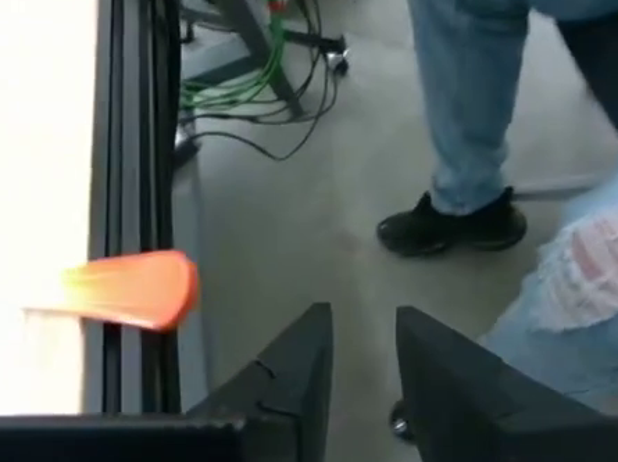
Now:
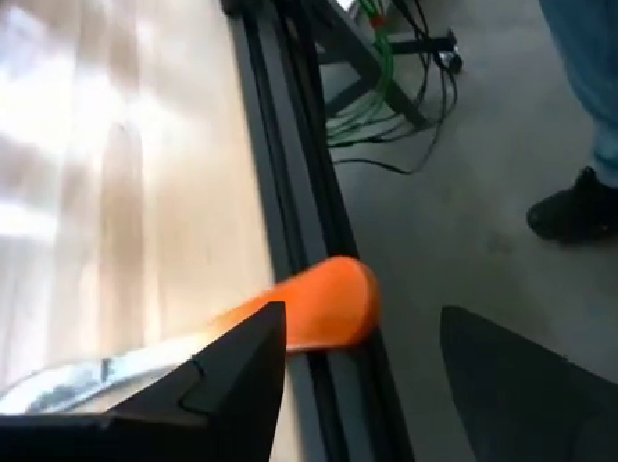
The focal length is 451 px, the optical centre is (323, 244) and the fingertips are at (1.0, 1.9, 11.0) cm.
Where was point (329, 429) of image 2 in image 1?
[109, 384]
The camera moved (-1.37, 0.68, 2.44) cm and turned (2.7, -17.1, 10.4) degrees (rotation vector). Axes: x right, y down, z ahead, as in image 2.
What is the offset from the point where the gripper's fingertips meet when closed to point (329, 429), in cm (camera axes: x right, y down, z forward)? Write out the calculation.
In image 1: (109, 384)
Lens distortion: small
Without the rotation = (109, 384) rotated by (-2.7, 17.1, -10.4) degrees = (282, 418)
Parallax in x = 282 − 329 = -47 px
Pixels from centre = 282 − 323 = -41 px
Depth = (focal length × move right − pixels from centre × move ahead) / parallax = (451 × (-1.37) − (-41) × 2.44) / (-47) = (-617.87 − (-100.04)) / (-47) = -517.83 / (-47) = 11.0 cm
Right of the camera = (x − centre x) × depth / focal length = (329 − 323) × 11.0 / 451 = 0.1 cm
Down from the camera = (y − centre y) × depth / focal length = (429 − 244) × 11.0 / 451 = 4.5 cm
From the fingertips = (right, down, depth) − fingertips = (0.1, 4.5, 11.0) − (1.0, 1.9, 11.0) = (-0.9, 2.6, 0.0) cm
Would the fingertips close on that exact spot? no
